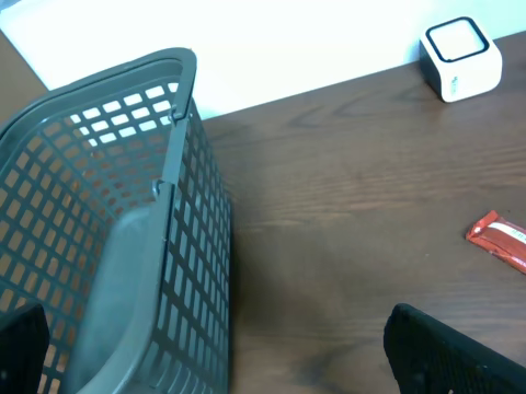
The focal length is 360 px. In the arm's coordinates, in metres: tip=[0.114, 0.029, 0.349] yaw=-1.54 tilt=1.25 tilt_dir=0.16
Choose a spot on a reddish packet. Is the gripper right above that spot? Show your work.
Reddish packet: at (521, 247)
Going straight down, the gripper lands: below the picture
Offset right in the picture: about 0.240 m
Offset up in the picture: about 0.190 m
Picture right, in the arm's axes = (cos(yaw), sin(yaw)) = (cos(-1.54), sin(-1.54)) = (0.031, -1.000)
Picture up, in the arm's axes = (-sin(yaw), cos(yaw)) = (1.000, 0.031)
Move = offset right * picture right + offset up * picture up = 0.240 * (0.031, -1.000) + 0.190 * (1.000, 0.031) = (0.197, -0.234) m
New position = tip + move = (0.114, 0.029) + (0.197, -0.234) = (0.311, -0.205) m
Length of the move = sqrt(0.197^2 + (-0.234)^2) = 0.306 m
Lined up (within 0.02 m)? 0.306 >= 0.02, so no
